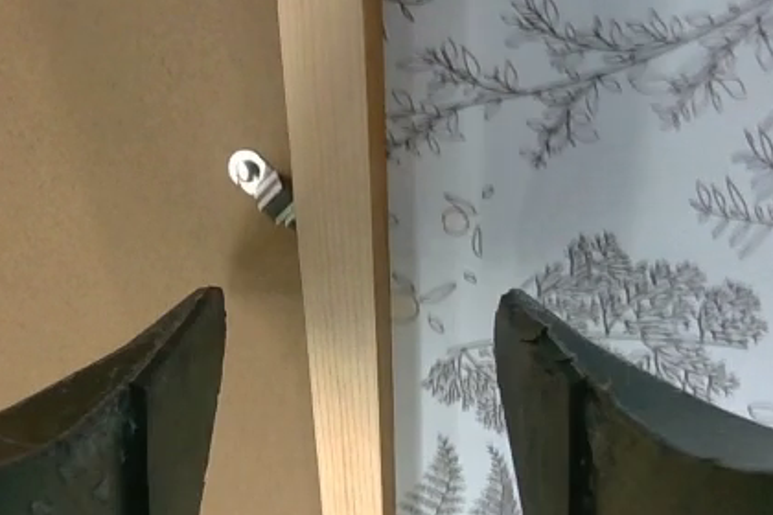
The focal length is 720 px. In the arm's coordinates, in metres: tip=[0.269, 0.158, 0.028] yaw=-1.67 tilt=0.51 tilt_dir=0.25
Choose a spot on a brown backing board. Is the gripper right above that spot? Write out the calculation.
Brown backing board: at (30, 13)
Where the gripper would land: (358, 308)
Gap right in the picture ~ -0.068 m
Gap up in the picture ~ 0.057 m
Picture right, in the arm's axes = (cos(yaw), sin(yaw)) = (cos(-1.67), sin(-1.67)) = (-0.099, -0.995)
Picture up, in the arm's axes = (-sin(yaw), cos(yaw)) = (0.995, -0.099)
Move = gap right * picture right + gap up * picture up = -0.068 * (-0.099, -0.995) + 0.057 * (0.995, -0.099) = (0.063, 0.062) m
Target = tip + move = (0.269, 0.158) + (0.063, 0.062) = (0.332, 0.220) m
Length of the move = sqrt(0.063**2 + 0.062**2) = 0.088 m
Lined up (within 0.02 m)? 0.088 >= 0.02, so no
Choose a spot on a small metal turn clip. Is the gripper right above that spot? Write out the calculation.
Small metal turn clip: at (251, 173)
Where the gripper would land: (358, 308)
Gap right in the picture ~ -0.025 m
Gap up in the picture ~ 0.025 m
Picture right, in the arm's axes = (cos(yaw), sin(yaw)) = (cos(-1.67), sin(-1.67)) = (-0.099, -0.995)
Picture up, in the arm's axes = (-sin(yaw), cos(yaw)) = (0.995, -0.099)
Move = gap right * picture right + gap up * picture up = -0.025 * (-0.099, -0.995) + 0.025 * (0.995, -0.099) = (0.027, 0.022) m
Target = tip + move = (0.269, 0.158) + (0.027, 0.022) = (0.296, 0.180) m
Length of the move = sqrt(0.027**2 + 0.022**2) = 0.035 m
Lined up (within 0.02 m)? 0.035 >= 0.02, so no
